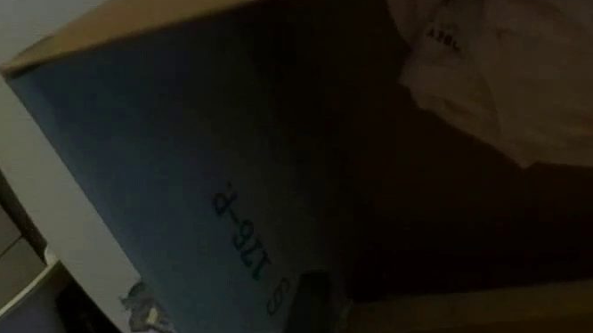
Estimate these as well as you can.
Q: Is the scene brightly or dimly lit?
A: Dimly lit
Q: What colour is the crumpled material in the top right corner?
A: Pale pinkish beige
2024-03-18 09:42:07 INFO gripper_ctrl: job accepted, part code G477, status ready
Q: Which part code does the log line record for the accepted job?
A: The log line records part code G477.
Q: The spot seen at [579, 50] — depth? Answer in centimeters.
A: 41.0 centimetres
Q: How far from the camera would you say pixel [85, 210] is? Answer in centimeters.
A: 82.4 centimetres
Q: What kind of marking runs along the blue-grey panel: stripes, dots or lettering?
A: Lettering
